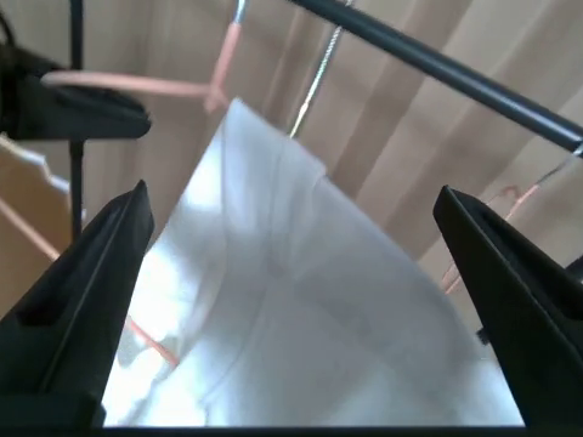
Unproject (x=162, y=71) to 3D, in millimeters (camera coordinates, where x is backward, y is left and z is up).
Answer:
(-859, 292, 334)

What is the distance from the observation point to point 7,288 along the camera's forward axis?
1142 millimetres

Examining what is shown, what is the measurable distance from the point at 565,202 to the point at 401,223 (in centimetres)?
27.9

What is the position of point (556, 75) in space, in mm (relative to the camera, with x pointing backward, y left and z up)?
(-529, -348, 188)

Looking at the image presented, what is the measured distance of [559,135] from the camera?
0.36 metres

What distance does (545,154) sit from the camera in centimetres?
60.8

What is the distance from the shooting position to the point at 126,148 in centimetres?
106.8

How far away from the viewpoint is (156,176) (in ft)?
3.60

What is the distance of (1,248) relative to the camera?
1.21 metres

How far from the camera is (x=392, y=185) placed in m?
0.76

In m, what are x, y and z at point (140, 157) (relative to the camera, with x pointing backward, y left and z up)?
(-1.066, 0.425, 0.172)

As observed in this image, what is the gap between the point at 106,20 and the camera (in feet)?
2.68

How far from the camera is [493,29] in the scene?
52.2cm
